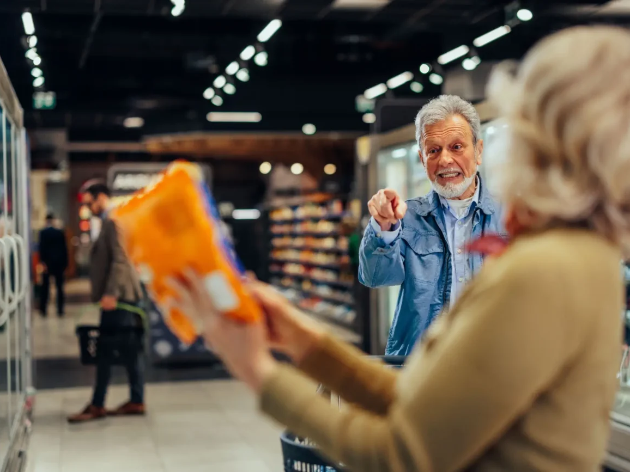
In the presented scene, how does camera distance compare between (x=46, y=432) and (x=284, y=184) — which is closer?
(x=46, y=432)

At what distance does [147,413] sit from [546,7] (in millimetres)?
6342

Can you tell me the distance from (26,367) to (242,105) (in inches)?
522

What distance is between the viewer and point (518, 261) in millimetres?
997

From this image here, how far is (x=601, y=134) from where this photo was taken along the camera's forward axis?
1.02 metres

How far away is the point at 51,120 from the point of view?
22.5 meters

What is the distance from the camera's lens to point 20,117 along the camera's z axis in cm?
619

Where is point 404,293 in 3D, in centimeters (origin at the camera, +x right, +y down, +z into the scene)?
(28, 18, 259)

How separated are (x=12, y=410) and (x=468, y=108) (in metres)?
3.59

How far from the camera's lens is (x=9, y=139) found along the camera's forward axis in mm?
5226

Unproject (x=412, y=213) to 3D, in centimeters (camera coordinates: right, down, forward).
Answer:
(31, -7, 268)

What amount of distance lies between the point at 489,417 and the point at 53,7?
8.70m

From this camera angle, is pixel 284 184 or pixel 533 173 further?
pixel 284 184

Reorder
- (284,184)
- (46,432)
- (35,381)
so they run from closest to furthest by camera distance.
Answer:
(46,432)
(35,381)
(284,184)

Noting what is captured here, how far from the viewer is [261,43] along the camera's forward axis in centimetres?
1234

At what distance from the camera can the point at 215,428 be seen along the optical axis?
21.0ft

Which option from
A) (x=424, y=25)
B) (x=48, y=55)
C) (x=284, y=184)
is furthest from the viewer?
(x=284, y=184)

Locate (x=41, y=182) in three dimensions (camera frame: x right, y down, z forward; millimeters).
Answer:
(-9024, -1764, 27736)

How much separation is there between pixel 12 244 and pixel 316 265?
11502mm

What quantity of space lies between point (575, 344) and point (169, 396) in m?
7.04

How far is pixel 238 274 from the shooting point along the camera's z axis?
43.4 inches

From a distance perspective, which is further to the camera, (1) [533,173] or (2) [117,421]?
(2) [117,421]

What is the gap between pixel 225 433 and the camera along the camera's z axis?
20.5 ft
